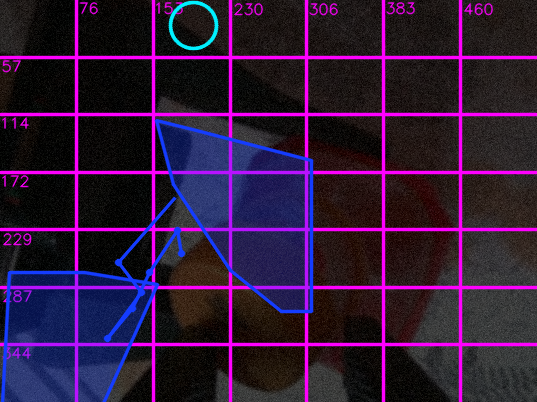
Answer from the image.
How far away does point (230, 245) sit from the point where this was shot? 8.9 cm.
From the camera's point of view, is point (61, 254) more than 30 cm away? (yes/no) No.
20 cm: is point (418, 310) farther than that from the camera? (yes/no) No.
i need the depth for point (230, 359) 9.6 cm.
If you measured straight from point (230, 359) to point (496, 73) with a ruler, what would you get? 25.1 cm.
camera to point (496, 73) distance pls 28.3 cm.
